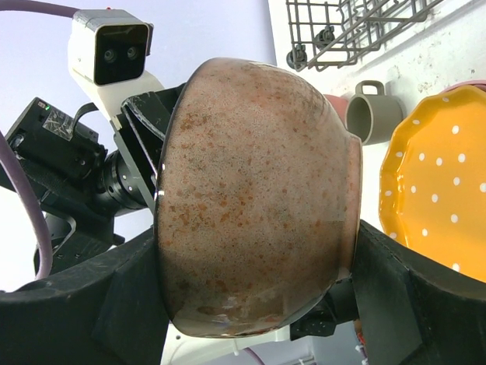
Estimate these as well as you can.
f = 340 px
I want a half-size crop that includes the scalloped orange white-dotted plate @ (472, 198). Which half do I discard, right or left? -> left
Relative to the grey-green cup, is steering to the right a move away from or toward it? -> toward
If I poke the handle on its left side, will it slide toward the centre of the photo? -> no
Suppose I mirror this picture across its horizontal axis. Would the handle then appear on the right or left? -> right
